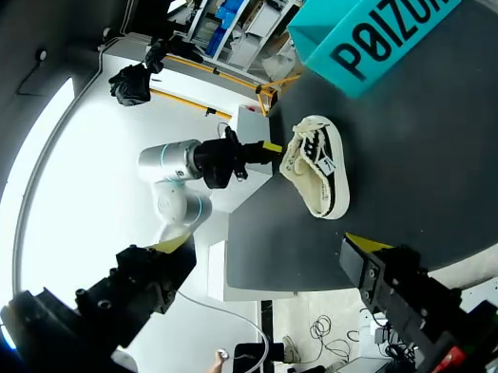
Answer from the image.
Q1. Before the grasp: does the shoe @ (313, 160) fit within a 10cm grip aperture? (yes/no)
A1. no

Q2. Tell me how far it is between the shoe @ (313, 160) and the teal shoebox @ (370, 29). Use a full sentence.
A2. The shoe @ (313, 160) and the teal shoebox @ (370, 29) are 27.9cm apart.

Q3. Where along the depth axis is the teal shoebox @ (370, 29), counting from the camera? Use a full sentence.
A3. Measured from the camera, the teal shoebox @ (370, 29) is 26.4cm away.

